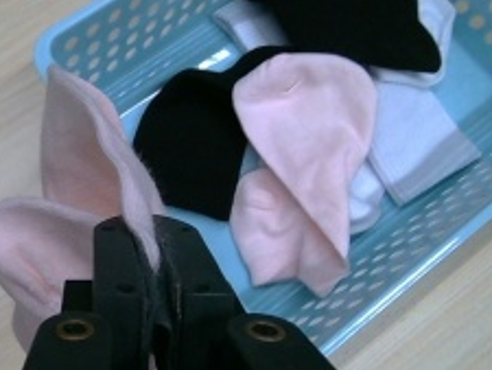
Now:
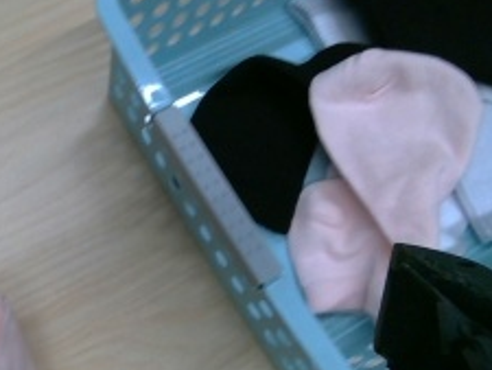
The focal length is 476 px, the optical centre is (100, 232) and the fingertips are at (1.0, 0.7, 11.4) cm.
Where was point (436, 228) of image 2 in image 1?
[347, 202]
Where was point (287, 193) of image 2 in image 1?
[226, 185]
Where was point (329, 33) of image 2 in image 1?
[249, 39]
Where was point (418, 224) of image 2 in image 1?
[332, 201]
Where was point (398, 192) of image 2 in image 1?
[313, 175]
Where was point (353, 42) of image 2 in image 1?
[269, 45]
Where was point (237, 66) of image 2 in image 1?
[170, 81]
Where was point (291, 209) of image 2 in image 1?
[231, 198]
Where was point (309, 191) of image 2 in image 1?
[244, 181]
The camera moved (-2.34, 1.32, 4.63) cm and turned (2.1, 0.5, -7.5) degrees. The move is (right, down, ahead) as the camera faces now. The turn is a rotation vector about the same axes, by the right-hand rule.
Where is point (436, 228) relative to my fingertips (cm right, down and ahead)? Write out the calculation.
In image 1: (347, 202)
Lens distortion: small
With the camera's turn undone = (347, 202) rotated by (-2.1, -0.5, 7.5) degrees = (342, 252)
Disparity in x = 342 - 436 = -94 px
Pixels from centre = 342 - 100 = 242 px
Depth = (focal length × move right - pixels from centre × move ahead) / disparity = (476 × (-2.34) - 242 × 4.63) / (-94) = (-1113.84 - 1120.46) / (-94) = -2234.3 / (-94) = 23.8 cm
Right of the camera ≈ 17.0 cm
Down from the camera ≈ -0.2 cm
Offset = (right, down, depth) - fingertips = (17.0, -0.2, 23.8) - (1.0, 0.7, 11.4) = (16.0, -0.9, 12.4) cm
If I closed now, would that point be between the fingertips? no
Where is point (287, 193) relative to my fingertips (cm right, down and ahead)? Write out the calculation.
In image 1: (226, 185)
Lens distortion: small
With the camera's turn undone = (226, 185) rotated by (-2.1, -0.5, 7.5) degrees = (225, 219)
Disparity in x = 225 - 287 = -62 px
Pixels from centre = 225 - 100 = 125 px
Depth = (focal length × move right - pixels from centre × move ahead) / disparity = (476 × (-2.34) - 125 × 4.63) / (-62) = (-1113.84 - 578.75) / (-62) = -1692.59 / (-62) = 27.3 cm
Right of the camera = (x - centre x) × depth / focal length = (287 - 100) × 27.3 / 476 = 10.7 cm
Down from the camera = (y - centre y) × depth / focal length = (193 - 232) × 27.3 / 476 = -2.2 cm
Offset = (right, down, depth) - fingertips = (10.7, -2.2, 27.3) - (1.0, 0.7, 11.4) = (9.7, -2.9, 15.9) cm
If I closed now, would that point be between the fingertips? no
